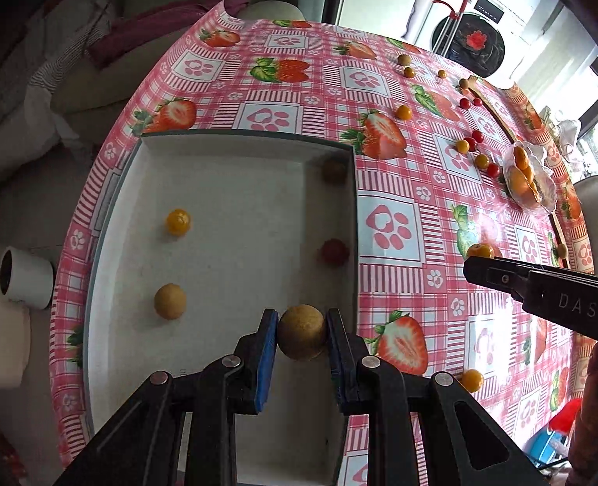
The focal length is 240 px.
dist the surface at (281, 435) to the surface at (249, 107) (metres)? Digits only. 0.338
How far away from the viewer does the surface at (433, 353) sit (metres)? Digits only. 0.181
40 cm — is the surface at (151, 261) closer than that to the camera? yes
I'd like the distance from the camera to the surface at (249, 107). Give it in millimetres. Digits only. 254
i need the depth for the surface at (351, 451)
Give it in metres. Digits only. 0.147
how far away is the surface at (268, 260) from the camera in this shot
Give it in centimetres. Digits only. 19.2
